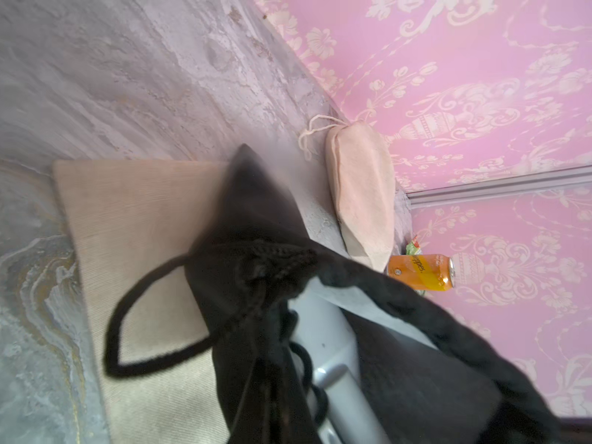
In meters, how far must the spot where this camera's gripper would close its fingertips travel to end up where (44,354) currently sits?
0.13

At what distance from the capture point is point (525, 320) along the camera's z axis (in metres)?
0.64

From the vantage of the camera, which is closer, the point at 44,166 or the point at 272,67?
the point at 44,166

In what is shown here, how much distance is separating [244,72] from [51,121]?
0.19m

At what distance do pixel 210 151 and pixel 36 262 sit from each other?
0.14m

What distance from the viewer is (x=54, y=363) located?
0.13 metres

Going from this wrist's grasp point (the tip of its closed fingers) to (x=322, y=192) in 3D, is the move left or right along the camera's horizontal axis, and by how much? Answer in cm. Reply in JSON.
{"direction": "right", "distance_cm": 4.6}

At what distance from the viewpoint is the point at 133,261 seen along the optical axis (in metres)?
0.16

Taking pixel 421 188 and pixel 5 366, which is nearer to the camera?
pixel 5 366

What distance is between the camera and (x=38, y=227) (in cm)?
12.6

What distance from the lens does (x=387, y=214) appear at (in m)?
0.39

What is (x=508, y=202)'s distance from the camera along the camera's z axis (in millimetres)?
716

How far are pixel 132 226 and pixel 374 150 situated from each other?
35.2 cm

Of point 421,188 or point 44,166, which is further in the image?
point 421,188

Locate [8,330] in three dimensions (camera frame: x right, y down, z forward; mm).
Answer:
(-146, 52, 114)

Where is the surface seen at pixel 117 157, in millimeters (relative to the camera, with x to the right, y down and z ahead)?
(-124, -42, 161)

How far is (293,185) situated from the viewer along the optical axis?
1.059ft

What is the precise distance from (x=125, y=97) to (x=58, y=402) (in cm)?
18.3

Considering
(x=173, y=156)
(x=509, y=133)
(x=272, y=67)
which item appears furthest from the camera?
(x=509, y=133)

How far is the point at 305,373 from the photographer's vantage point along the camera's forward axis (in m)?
0.11

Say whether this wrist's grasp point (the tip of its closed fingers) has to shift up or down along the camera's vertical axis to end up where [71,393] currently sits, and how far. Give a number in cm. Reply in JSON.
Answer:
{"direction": "down", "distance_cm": 4.2}

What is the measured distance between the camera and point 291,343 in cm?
10.8

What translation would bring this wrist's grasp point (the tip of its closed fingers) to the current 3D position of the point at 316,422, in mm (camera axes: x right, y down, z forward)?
(18, 41, 27)

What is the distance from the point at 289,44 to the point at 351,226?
0.28 meters

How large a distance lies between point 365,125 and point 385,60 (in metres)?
0.09

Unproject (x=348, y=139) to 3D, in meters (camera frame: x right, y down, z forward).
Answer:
(0.075, -0.113, 0.370)

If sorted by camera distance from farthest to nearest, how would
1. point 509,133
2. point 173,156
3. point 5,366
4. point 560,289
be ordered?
point 560,289 → point 509,133 → point 173,156 → point 5,366
